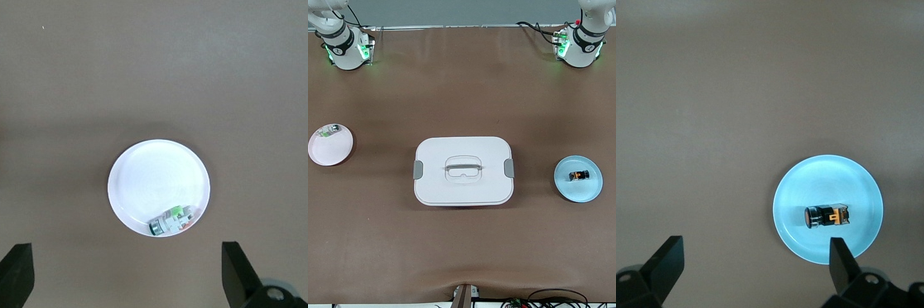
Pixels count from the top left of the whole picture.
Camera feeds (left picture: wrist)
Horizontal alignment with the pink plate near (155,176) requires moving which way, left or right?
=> right
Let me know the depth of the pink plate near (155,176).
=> 58.9 centimetres
